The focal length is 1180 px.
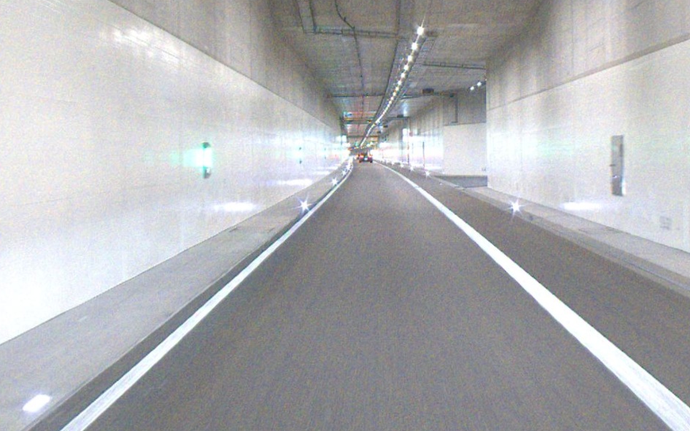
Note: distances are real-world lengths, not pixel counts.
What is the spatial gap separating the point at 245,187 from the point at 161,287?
1261cm

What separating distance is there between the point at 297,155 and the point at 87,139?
31077 millimetres

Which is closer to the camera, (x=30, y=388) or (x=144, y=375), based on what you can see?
(x=30, y=388)

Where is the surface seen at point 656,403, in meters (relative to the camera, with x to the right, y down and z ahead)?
(1.88, 1.08, 7.08)

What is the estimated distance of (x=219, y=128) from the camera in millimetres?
21543

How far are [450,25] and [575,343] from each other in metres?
26.8

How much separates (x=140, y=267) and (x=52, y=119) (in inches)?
158

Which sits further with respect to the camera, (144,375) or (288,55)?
(288,55)

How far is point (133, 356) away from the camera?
29.5 ft

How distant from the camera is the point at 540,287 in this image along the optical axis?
13.0m

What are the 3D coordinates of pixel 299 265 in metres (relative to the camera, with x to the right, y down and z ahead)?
(-0.60, 0.63, 15.66)

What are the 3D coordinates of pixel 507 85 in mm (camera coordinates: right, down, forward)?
(5712, -4340, 41071)

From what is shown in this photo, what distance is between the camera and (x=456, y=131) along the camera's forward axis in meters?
74.6

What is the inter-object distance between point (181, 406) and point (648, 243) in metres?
12.3

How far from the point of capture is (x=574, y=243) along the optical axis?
1885cm

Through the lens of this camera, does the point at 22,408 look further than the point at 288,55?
No

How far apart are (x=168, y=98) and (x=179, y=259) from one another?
2121mm

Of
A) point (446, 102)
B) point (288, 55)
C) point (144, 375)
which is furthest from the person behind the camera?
point (446, 102)

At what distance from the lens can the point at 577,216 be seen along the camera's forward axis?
25.0m

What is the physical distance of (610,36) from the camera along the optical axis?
74.8 ft

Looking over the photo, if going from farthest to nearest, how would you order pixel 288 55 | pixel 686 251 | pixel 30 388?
pixel 288 55
pixel 686 251
pixel 30 388

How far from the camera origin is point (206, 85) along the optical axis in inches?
786

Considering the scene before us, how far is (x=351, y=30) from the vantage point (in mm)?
35696
